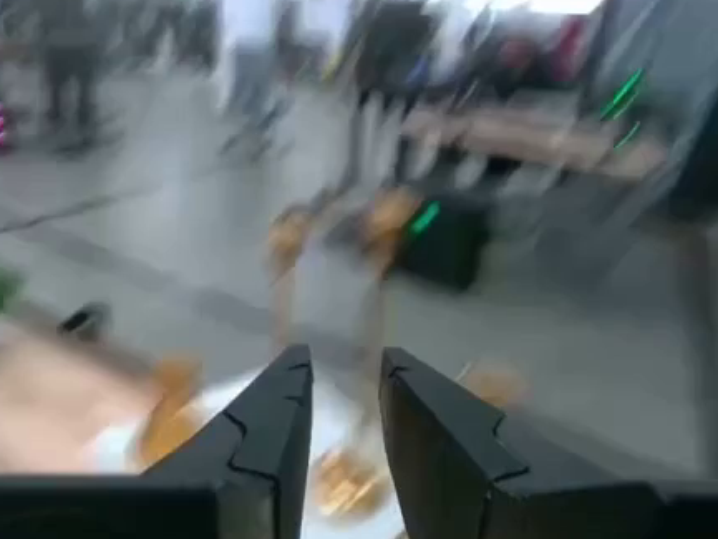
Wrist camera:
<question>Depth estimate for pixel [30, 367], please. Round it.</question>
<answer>approx. 71 centimeters</answer>
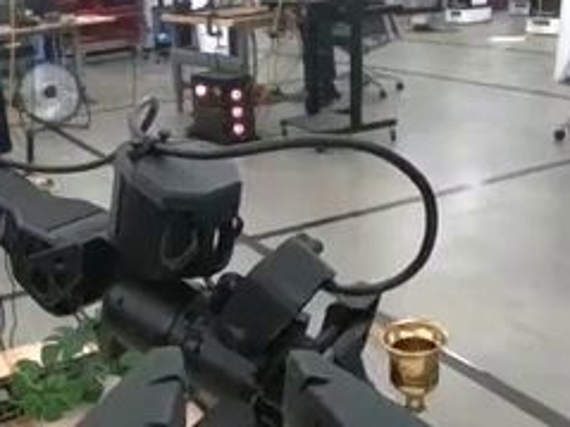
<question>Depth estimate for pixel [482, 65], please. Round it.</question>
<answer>approx. 626 centimeters</answer>
